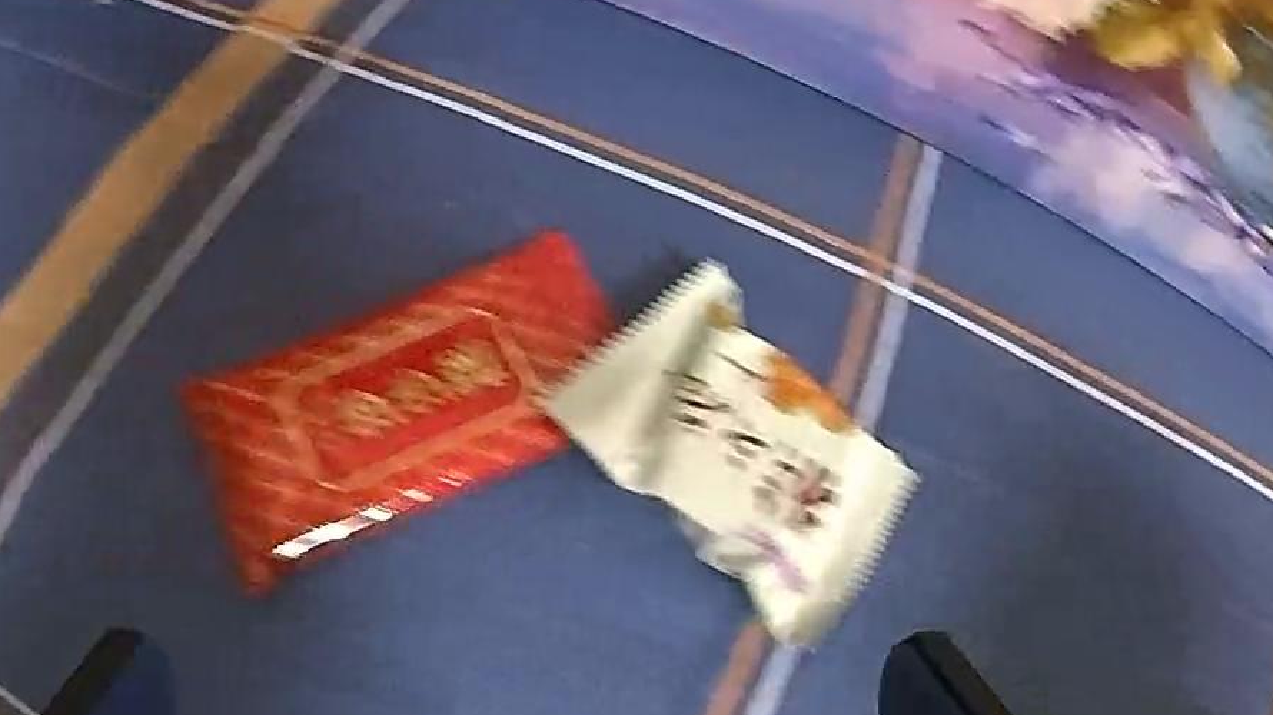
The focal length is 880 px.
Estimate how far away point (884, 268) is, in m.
0.261
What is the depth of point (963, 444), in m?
0.236
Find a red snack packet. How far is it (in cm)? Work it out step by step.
Position in the image: (395, 408)
Endpoints: (213, 492), (611, 324)
Apparent size = √((611 − 213)² + (492 − 324)²) = 432 px
Actual size ≈ 11.4 cm
Distance = focal length × actual size ÷ apparent size = 880 × 11.4 ÷ 432 = 23.2 cm
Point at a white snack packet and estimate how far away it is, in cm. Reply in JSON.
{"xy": [738, 451], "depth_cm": 21.0}
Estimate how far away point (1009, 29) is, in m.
0.240
